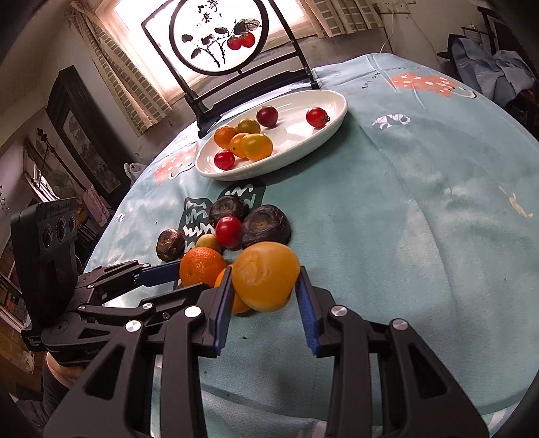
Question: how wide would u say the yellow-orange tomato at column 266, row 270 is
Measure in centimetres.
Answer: About 3.3 cm.

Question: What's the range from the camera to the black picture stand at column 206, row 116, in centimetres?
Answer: About 55.9 cm.

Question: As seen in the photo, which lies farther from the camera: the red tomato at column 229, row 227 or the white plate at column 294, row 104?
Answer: The white plate.

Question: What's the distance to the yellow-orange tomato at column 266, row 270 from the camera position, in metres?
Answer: About 0.096 m.

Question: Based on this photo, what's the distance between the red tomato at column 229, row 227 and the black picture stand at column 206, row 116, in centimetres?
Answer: About 51.6 cm.

